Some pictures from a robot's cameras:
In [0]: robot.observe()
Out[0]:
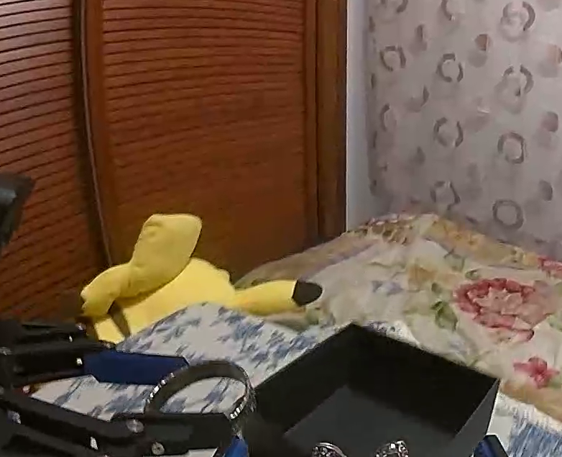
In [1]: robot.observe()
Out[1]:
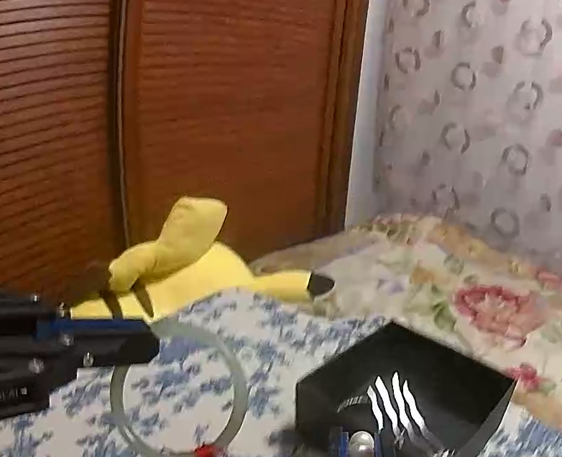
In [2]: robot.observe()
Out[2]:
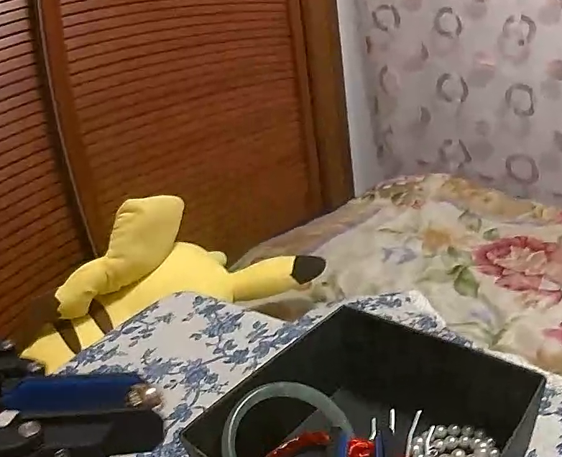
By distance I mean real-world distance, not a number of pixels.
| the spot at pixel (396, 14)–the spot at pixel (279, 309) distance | 175.2 centimeters. |
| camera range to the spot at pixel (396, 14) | 194.1 centimeters. |
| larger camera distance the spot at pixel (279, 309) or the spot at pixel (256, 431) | The spot at pixel (279, 309). |
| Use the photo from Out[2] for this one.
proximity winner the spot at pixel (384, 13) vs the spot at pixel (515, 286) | The spot at pixel (515, 286). |
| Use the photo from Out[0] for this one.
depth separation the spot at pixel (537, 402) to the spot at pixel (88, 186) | 27.8 centimeters. |
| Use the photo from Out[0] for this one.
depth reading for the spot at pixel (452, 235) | 135.9 centimeters. |
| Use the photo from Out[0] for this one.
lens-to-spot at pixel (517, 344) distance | 82.9 centimeters. |
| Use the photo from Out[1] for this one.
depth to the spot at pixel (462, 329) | 96.7 centimeters. |
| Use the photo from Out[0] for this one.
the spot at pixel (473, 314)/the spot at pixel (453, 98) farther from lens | The spot at pixel (453, 98). |
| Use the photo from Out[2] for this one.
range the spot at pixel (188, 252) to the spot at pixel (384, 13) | 179.0 centimeters. |
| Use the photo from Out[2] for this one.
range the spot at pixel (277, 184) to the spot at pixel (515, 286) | 70.0 centimeters. |
